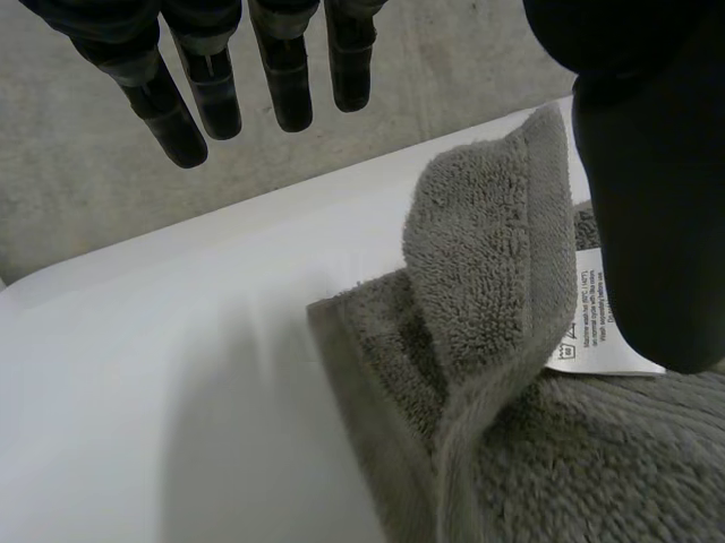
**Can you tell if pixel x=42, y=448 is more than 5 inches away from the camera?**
Yes.

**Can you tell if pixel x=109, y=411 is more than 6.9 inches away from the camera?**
Yes.

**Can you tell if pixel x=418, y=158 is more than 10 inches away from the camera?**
Yes.

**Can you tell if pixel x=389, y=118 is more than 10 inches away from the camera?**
Yes.

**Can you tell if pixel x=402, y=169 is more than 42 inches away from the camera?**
No.

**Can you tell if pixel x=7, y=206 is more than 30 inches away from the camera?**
No.

